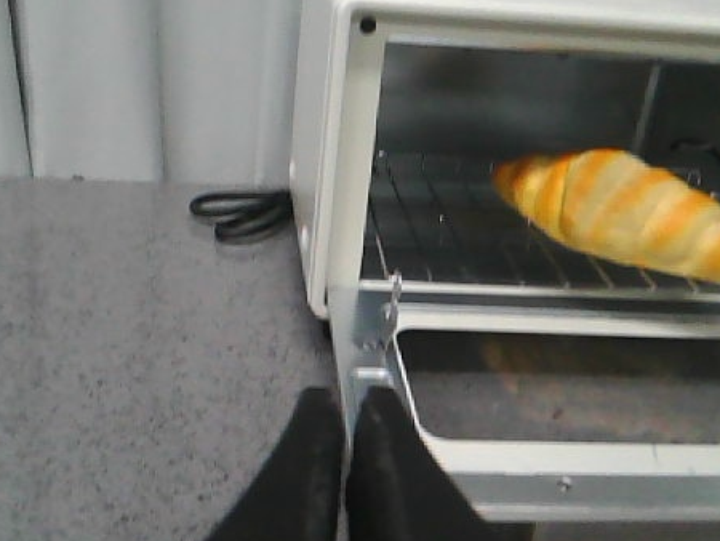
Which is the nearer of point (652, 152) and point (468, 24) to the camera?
point (468, 24)

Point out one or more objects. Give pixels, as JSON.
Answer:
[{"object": "black cable", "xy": [240, 212]}]

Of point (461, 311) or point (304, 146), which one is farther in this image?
point (304, 146)

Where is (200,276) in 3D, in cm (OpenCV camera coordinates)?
(-10.7, 0.4, 53.2)

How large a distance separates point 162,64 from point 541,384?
414 millimetres

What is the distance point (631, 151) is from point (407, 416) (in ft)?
1.84

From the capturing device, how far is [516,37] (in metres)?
0.38

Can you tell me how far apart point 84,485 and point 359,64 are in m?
0.23

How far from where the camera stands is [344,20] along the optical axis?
0.36 m

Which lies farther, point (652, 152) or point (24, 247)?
point (652, 152)

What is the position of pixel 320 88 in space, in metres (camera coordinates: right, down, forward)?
(-0.021, -0.095, 0.408)

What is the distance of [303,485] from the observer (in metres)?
0.09

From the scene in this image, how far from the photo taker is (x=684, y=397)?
450 mm

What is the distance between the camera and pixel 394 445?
3.71 inches

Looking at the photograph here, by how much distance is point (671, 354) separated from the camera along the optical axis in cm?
48.8

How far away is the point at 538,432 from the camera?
16.05 inches

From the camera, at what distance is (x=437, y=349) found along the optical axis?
0.47 m

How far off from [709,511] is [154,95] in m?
0.52
